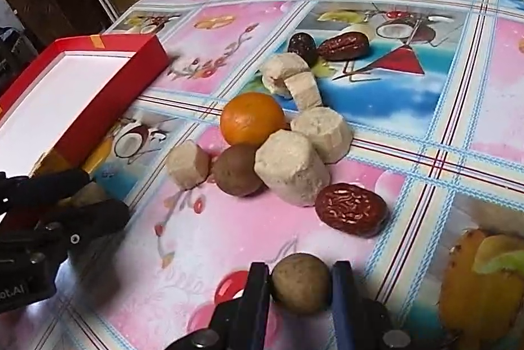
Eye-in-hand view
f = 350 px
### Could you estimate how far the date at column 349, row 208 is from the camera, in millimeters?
130 millimeters

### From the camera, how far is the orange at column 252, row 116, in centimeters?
16.0 centimeters

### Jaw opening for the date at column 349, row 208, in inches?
0.7 inches

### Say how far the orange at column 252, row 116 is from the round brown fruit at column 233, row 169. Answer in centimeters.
2.8 centimeters

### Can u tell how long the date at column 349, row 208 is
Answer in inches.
1.1 inches

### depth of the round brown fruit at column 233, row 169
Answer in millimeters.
151 millimeters

